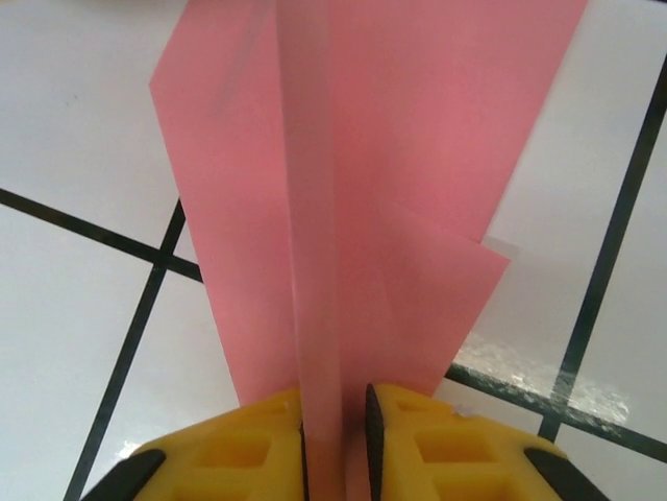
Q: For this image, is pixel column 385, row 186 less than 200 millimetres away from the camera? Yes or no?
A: yes
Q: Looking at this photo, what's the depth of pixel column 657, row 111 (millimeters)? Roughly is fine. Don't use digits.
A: ninety-four millimetres
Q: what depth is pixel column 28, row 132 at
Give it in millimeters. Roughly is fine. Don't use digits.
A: one hundred eleven millimetres
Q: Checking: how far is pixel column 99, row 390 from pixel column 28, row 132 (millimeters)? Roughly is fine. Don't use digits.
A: seventy-two millimetres
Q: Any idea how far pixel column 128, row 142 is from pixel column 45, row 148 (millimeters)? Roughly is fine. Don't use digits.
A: twenty-four millimetres
